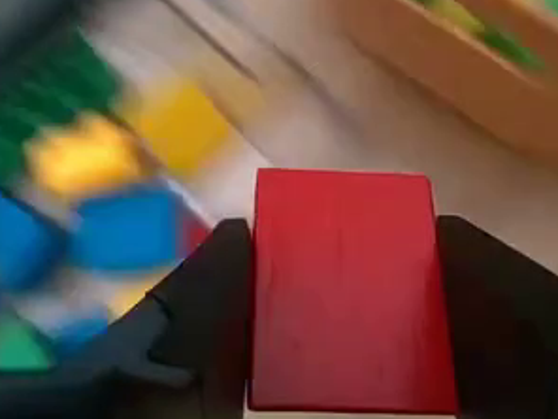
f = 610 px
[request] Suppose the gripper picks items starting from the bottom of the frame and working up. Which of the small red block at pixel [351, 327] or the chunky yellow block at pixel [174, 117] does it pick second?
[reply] the chunky yellow block
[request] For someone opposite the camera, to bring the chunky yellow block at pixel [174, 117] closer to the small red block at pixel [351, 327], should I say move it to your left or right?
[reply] left
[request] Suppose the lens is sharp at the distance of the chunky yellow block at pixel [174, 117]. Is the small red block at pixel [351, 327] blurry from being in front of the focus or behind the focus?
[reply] in front of the focus
